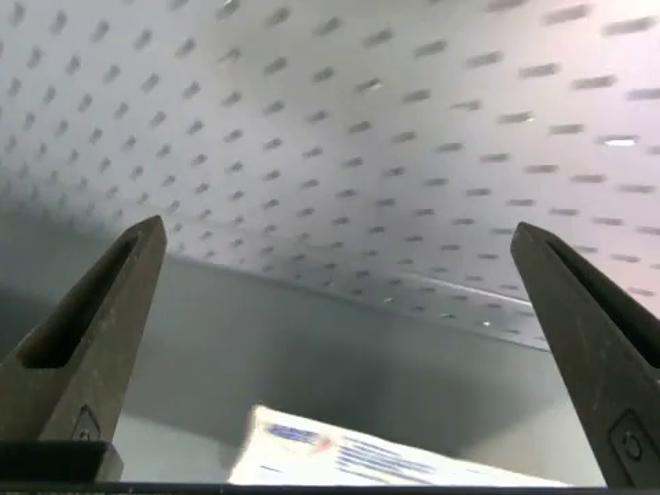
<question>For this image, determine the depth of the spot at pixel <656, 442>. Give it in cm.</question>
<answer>Close to 7.3 cm.</answer>
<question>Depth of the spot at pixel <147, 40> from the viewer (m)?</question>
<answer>0.264 m from the camera.</answer>
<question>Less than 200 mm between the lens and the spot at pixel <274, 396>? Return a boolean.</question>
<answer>false</answer>
